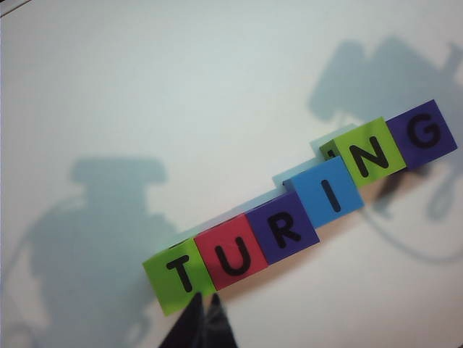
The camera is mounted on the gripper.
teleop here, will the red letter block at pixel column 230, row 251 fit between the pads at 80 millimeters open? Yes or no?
Yes
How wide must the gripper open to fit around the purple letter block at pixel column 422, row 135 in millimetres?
49 millimeters
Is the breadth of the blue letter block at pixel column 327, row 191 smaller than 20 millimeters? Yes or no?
No
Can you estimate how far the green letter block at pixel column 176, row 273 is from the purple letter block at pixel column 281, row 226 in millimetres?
102 millimeters
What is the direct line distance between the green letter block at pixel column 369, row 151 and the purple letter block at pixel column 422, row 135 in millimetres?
50 millimeters
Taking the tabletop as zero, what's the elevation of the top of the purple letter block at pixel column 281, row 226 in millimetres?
51 millimeters
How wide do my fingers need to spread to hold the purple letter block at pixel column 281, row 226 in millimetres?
50 millimeters
